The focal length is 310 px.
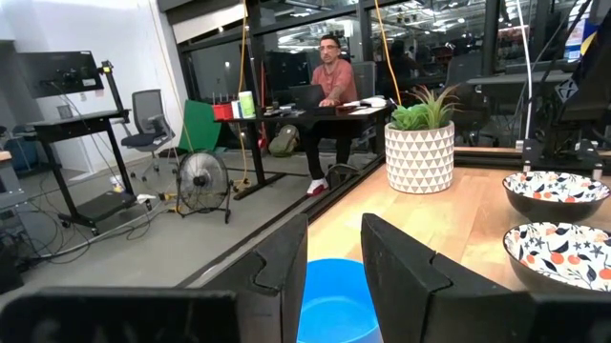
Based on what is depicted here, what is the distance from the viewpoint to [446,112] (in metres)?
0.58

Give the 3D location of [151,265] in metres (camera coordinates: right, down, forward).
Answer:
(-1.028, 0.592, 2.012)

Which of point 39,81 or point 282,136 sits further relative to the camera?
point 282,136

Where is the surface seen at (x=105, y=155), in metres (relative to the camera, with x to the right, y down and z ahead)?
(-2.444, -0.235, 3.696)

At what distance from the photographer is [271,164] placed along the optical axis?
3720 mm

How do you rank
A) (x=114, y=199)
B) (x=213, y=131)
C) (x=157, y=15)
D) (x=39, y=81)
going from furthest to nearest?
(x=157, y=15), (x=213, y=131), (x=114, y=199), (x=39, y=81)

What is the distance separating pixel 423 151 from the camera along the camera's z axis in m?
0.57

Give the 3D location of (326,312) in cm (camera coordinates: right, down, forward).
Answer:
(2.1, 15.2, 34.1)

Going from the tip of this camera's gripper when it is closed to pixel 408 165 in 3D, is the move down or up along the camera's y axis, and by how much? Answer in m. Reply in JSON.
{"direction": "up", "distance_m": 0.038}

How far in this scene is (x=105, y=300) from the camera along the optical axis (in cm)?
3.4

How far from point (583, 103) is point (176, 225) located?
2.60 meters

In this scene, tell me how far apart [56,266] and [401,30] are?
3648 millimetres

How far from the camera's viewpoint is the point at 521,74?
42.27 inches

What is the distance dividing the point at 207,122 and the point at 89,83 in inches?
45.01

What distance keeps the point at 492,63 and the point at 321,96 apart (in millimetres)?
1359

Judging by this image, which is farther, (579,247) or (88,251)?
(88,251)

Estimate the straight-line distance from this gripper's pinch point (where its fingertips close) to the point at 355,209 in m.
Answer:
0.48

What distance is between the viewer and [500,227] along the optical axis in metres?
0.46

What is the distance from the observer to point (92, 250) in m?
2.30

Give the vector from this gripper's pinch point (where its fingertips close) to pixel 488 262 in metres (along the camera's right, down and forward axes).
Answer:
(0.217, 0.091, 0.277)

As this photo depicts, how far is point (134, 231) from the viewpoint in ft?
8.30

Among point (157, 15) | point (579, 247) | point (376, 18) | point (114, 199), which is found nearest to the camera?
point (579, 247)

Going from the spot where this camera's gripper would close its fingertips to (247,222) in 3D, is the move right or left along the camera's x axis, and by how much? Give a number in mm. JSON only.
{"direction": "left", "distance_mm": 488}

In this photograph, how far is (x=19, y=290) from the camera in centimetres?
196.0

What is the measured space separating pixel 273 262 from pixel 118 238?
2.84m

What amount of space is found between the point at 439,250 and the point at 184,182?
8.152 ft
